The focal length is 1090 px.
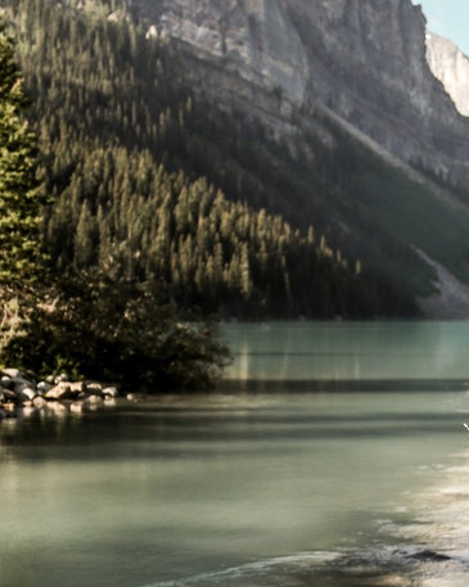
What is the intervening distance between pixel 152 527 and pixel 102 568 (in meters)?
2.98

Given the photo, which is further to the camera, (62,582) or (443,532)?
(443,532)

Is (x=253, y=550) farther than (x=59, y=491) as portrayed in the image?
No

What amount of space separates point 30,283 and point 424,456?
2262 centimetres

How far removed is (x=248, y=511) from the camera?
19.6 metres

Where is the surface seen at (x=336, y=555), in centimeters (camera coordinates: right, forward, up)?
(151, 1609, -390)

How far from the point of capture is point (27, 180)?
46475mm

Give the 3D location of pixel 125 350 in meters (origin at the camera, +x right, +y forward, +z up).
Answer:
(-4.37, 44.07, -2.29)

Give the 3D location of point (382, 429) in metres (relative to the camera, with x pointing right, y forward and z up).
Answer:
(4.41, 32.37, -4.07)

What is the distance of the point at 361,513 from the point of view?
19398 millimetres

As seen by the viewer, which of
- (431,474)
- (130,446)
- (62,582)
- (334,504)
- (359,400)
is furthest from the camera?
(359,400)

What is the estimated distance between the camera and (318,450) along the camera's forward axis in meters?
27.8

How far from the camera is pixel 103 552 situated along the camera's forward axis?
53.4ft

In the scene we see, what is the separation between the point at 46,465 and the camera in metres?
24.9

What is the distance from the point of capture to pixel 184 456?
26.5 metres

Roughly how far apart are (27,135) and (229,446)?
22860mm

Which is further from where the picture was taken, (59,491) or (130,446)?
(130,446)

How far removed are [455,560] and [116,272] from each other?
31.0 meters

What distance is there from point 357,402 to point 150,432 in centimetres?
1184

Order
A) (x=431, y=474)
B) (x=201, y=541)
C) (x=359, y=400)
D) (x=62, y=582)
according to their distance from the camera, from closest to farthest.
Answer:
1. (x=62, y=582)
2. (x=201, y=541)
3. (x=431, y=474)
4. (x=359, y=400)

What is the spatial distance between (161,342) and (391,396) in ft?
31.4

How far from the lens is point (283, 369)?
194ft

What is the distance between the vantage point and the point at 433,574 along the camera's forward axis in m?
14.6
